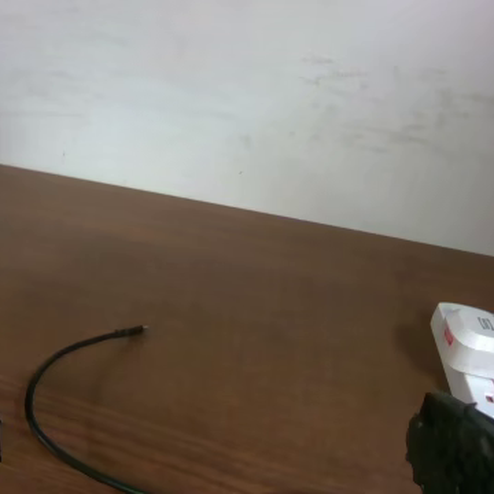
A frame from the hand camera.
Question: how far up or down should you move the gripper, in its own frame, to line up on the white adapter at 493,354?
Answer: 138 mm down

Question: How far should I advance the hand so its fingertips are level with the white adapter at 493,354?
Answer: 193 mm

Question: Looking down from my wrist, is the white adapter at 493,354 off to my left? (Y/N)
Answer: N

